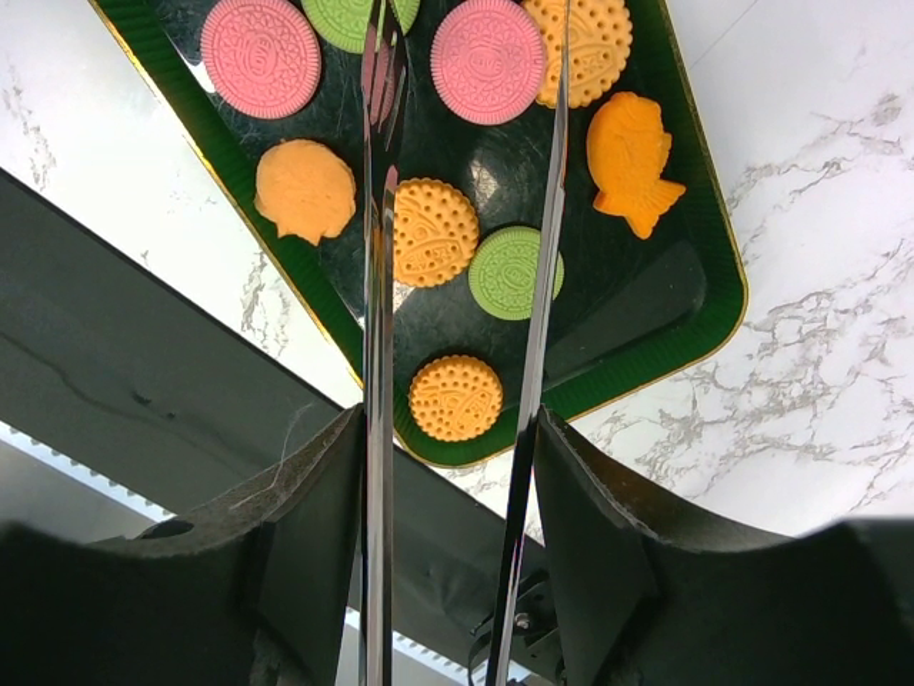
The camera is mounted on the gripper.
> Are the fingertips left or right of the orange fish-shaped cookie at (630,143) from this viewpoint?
Left.
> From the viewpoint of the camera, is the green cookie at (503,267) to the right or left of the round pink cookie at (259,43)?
Right.
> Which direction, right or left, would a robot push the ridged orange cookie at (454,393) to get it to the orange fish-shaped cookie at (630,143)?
Right.
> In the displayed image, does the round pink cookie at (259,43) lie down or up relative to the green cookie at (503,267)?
Up.
